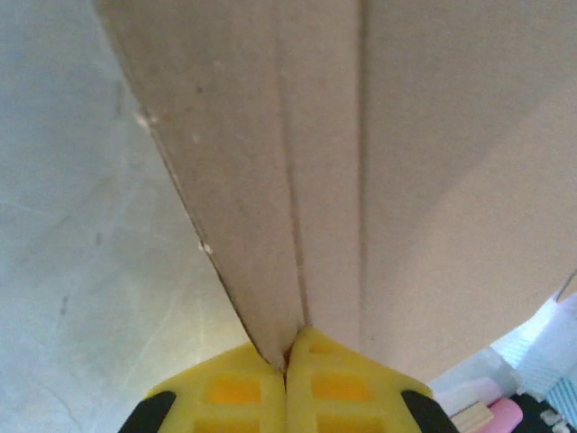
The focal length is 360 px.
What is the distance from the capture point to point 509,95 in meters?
0.088

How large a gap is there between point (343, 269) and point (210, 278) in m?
0.037

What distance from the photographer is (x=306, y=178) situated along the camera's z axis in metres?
0.071

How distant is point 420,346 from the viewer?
0.156 meters

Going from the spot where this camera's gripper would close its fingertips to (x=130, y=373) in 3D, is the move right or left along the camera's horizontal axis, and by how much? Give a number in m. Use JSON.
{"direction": "left", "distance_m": 0.036}

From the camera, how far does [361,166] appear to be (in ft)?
0.250

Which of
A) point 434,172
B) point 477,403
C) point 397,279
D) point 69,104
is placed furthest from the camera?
point 477,403

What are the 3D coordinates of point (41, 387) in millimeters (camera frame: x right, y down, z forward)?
(-49, 34, 71)

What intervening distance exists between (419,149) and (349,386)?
5.4cm

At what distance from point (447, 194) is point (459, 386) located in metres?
0.194

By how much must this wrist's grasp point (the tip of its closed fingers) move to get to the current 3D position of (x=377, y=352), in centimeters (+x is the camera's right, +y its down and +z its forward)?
(3.5, 1.7, 4.3)

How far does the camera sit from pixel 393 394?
61mm

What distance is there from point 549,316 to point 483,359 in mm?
58

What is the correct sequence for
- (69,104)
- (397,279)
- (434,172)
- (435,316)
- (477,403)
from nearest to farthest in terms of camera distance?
(69,104) < (434,172) < (397,279) < (435,316) < (477,403)

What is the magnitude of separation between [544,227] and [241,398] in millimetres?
142

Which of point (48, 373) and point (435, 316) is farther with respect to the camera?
point (435, 316)

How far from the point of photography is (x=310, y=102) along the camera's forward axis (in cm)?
6.2

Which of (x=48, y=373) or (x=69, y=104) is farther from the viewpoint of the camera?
(x=48, y=373)

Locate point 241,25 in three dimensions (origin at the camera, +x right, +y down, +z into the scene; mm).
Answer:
(-6, -27, 50)

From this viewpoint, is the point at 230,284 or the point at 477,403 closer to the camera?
the point at 230,284

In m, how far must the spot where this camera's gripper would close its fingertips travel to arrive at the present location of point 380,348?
0.058

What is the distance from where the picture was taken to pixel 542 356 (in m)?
0.308

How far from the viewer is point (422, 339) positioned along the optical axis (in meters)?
0.151

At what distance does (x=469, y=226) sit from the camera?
114 millimetres

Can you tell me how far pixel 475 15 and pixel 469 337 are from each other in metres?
0.162

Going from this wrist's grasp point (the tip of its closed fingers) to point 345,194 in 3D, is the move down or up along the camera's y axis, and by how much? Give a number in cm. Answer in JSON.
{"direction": "up", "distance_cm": 4.0}

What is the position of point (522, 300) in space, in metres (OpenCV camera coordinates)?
(0.129, 0.045, 0.188)
